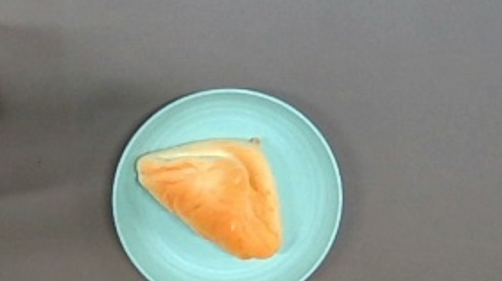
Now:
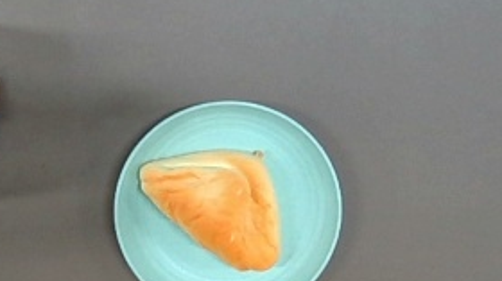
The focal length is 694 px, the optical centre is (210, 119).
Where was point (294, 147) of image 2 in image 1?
[292, 133]
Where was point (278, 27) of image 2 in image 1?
[270, 12]
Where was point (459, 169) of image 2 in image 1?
[459, 147]
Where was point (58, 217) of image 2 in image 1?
[57, 214]
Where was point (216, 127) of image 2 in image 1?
[211, 116]
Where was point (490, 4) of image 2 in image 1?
out of view
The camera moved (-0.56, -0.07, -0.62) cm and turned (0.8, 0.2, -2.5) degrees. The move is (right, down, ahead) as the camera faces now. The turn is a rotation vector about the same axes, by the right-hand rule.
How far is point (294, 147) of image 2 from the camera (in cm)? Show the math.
Same point in image 1: (292, 133)
Lens distortion: small
Corrected for the turn = (292, 133) rotated by (-0.8, -0.2, 2.5) degrees = (289, 146)
Shift in x = 289 - 294 = -5 px, too small to triangulate
Estimated depth ≈ 61.1 cm
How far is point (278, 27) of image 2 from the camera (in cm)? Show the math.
Same point in image 1: (270, 12)
Lens distortion: small
Corrected for the turn = (270, 12) rotated by (-0.8, -0.2, 2.5) degrees = (272, 25)
Shift in x = 272 - 278 = -6 px, too small to triangulate
Estimated depth ≈ 60.4 cm
